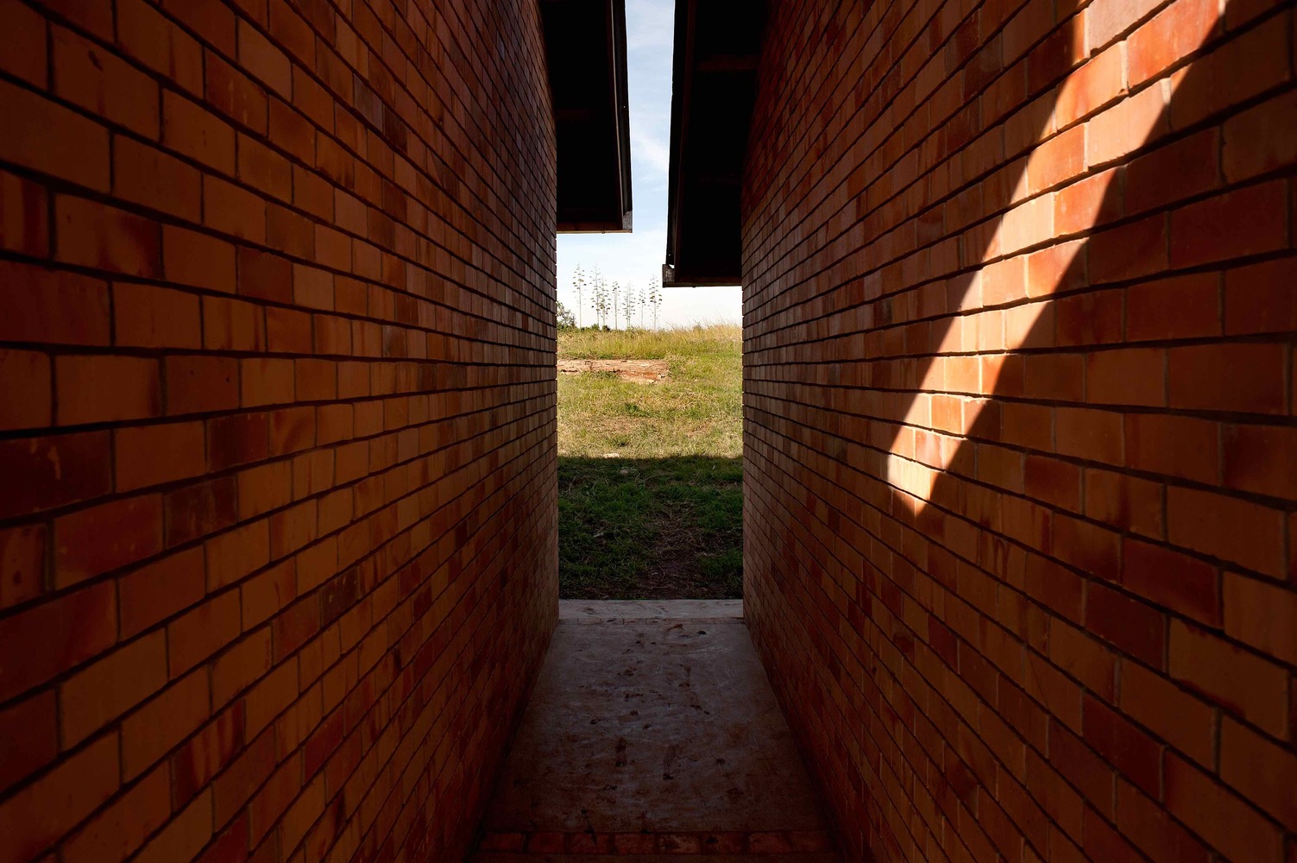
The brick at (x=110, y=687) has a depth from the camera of 32.8 inches.
